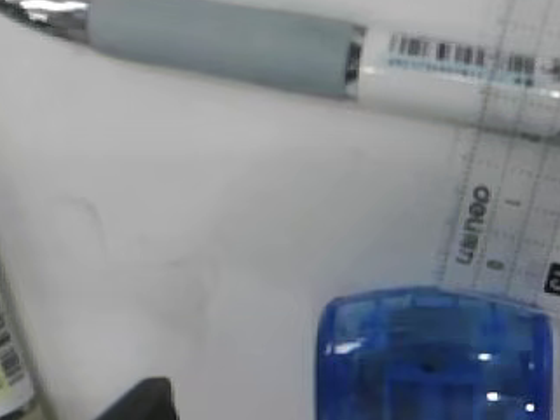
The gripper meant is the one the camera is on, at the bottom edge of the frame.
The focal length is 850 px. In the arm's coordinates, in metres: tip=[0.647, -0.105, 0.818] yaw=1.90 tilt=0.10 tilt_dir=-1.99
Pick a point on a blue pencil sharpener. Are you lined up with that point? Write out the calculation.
Blue pencil sharpener: at (437, 415)
Spot straight below the gripper: (400, 363)
Offset right in the image ~ 0.006 m
Offset up in the image ~ -0.008 m
Image right, in the arm's axes = (cos(yaw), sin(yaw)) = (cos(1.90), sin(1.90)) = (-0.323, 0.946)
Image up, in the arm's axes = (-sin(yaw), cos(yaw)) = (-0.946, -0.323)
Move = offset right * image right + offset up * image up = 0.006 * (-0.323, 0.946) + (-0.008) * (-0.946, -0.323) = (0.006, 0.008) m
Goal = tip + move = (0.647, -0.105) + (0.006, 0.008) = (0.653, -0.097) m
Length of the move = sqrt(0.006**2 + 0.008**2) = 0.010 m
Lined up (within 0.02 m)? 0.010 < 0.02, so yes
